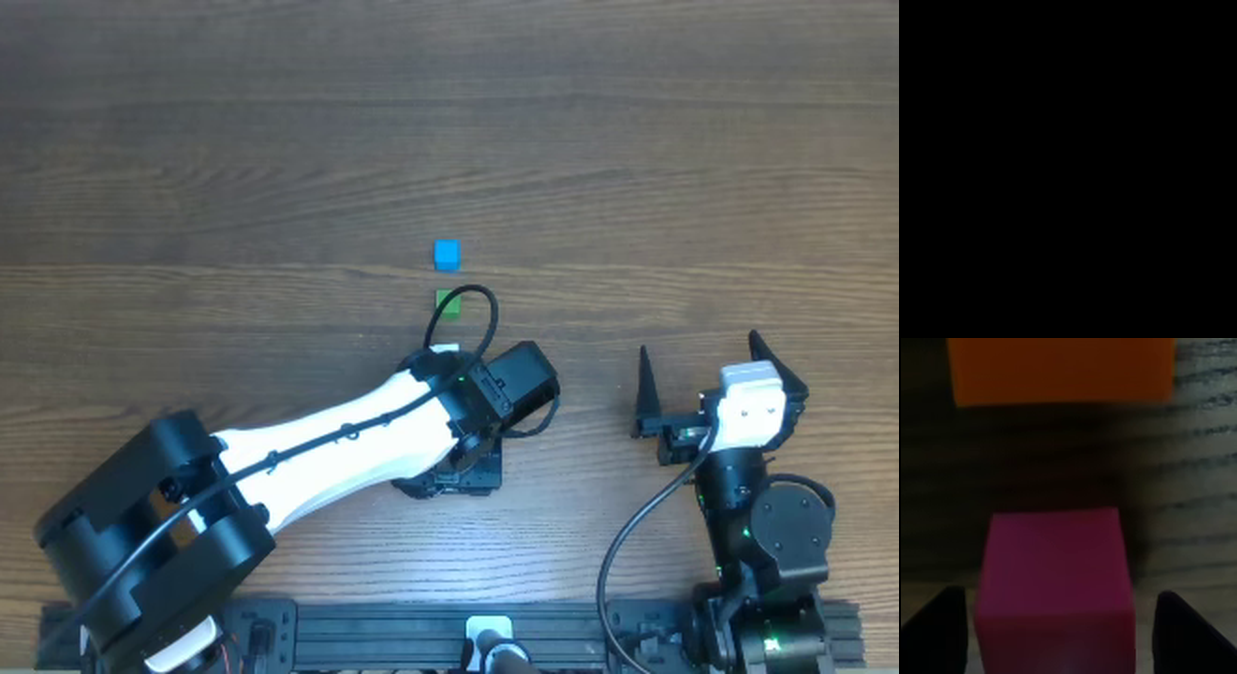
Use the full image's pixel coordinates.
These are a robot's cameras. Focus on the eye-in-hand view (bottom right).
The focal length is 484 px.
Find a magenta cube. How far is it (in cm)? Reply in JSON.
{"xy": [1053, 597], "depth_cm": 7.7}
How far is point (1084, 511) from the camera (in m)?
0.097
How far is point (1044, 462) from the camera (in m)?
0.092
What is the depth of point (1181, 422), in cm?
8.8
